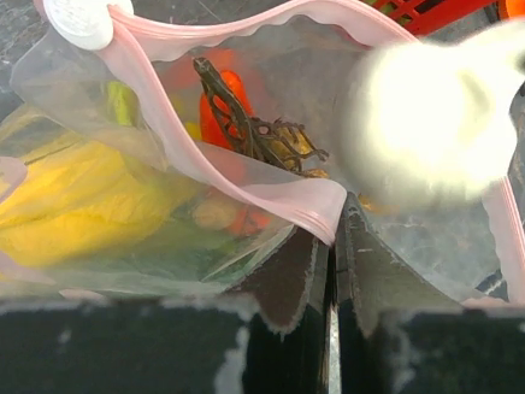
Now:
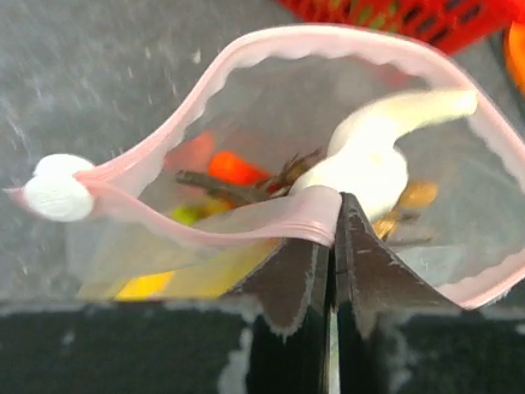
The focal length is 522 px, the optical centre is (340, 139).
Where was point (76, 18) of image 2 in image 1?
out of view
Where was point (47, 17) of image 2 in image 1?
out of view
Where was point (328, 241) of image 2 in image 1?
on the gripper
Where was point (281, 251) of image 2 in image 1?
on the gripper
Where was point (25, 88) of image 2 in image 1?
out of view
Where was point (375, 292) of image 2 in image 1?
on the gripper
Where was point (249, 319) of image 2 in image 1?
on the gripper
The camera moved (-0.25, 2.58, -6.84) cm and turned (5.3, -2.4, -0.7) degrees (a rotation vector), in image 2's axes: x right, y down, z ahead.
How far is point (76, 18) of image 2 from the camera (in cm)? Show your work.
Same point in image 1: out of view, so can't triangulate
Depth by eye ≈ 48.7 cm
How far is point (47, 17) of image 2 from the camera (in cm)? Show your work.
Same point in image 1: out of view, so can't triangulate
Depth by eye ≈ 47.8 cm
